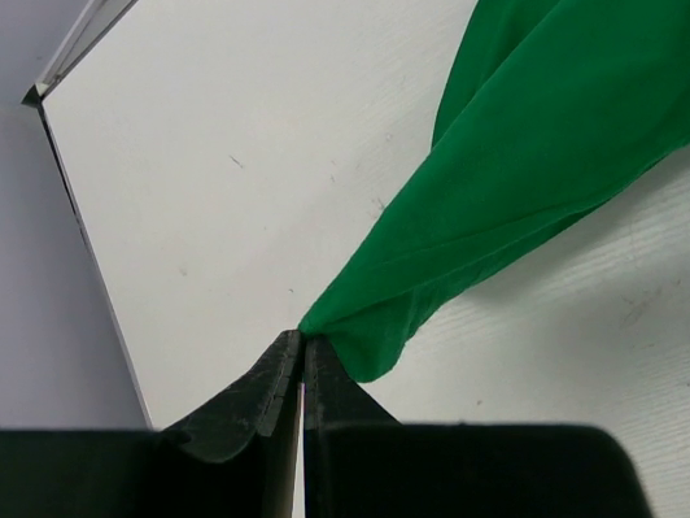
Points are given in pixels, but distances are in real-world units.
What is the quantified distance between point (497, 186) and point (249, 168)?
0.803 ft

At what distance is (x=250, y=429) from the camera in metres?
0.077

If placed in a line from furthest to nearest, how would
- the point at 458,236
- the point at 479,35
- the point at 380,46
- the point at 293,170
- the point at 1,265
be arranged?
the point at 1,265, the point at 293,170, the point at 380,46, the point at 479,35, the point at 458,236

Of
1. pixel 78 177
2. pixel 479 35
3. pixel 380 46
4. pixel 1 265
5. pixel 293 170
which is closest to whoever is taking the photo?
pixel 479 35

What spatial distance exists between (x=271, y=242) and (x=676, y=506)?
308mm

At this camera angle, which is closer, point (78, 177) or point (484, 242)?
point (484, 242)

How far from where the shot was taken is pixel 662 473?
281mm

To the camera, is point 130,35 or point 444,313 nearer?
point 444,313

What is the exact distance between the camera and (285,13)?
1.285 feet

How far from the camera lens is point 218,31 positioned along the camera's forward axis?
1.383 ft

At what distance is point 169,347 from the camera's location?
44.7 cm

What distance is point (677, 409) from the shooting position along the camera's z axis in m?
0.279

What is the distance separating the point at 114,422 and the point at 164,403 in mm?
82

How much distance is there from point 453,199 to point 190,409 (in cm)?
33.4

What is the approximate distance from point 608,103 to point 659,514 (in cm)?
22.7

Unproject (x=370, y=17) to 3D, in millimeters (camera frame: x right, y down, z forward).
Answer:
(17, -168, 360)

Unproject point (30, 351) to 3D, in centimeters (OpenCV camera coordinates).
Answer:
(-29.2, 8.5, 45.1)

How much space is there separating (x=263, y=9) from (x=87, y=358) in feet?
1.206

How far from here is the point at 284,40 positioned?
0.392 m

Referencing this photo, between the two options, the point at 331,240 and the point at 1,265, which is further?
the point at 1,265

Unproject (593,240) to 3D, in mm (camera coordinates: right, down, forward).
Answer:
(143, -10, 298)

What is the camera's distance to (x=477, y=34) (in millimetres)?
319

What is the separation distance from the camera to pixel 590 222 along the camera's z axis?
298 millimetres
